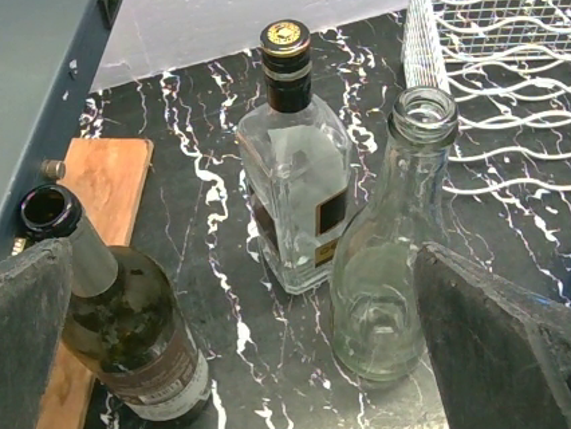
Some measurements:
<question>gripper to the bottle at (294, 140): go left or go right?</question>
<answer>That's right.</answer>
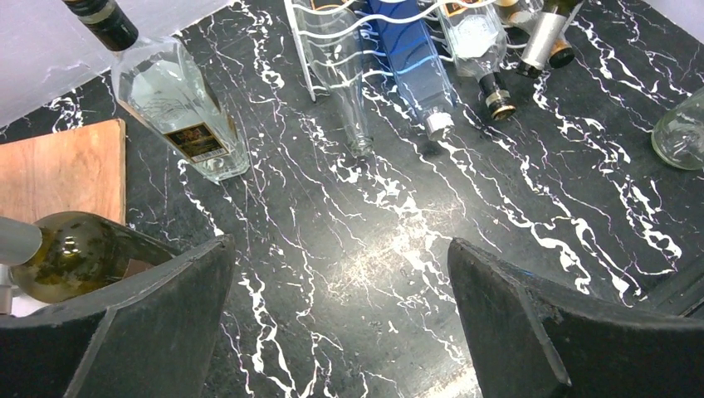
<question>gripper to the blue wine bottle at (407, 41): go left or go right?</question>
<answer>That's right.</answer>
